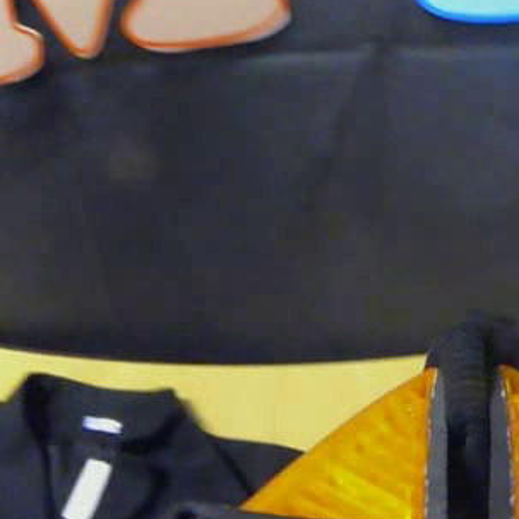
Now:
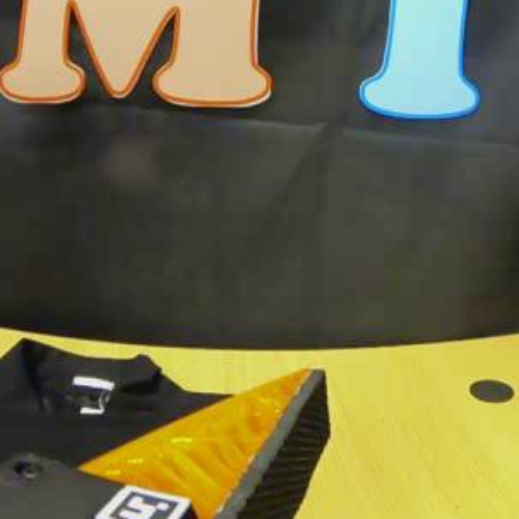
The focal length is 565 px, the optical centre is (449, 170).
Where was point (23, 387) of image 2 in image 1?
[25, 435]
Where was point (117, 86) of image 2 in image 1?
[81, 42]
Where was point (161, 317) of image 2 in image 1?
[203, 324]
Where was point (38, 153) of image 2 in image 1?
[17, 143]
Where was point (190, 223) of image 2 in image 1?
[214, 204]
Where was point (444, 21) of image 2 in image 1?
out of view
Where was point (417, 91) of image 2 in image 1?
out of view
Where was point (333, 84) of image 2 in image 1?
out of view
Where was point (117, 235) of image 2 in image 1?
[127, 229]
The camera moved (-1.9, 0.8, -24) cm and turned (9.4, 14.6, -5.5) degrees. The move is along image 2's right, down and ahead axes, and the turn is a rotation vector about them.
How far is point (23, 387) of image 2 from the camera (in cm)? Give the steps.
Same point in image 1: (25, 435)
Lens distortion: too large to triangulate
Depth ≈ 41.7 cm
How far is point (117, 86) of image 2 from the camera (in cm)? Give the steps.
Same point in image 1: (81, 42)
Lens distortion: too large to triangulate
Depth ≈ 58.4 cm
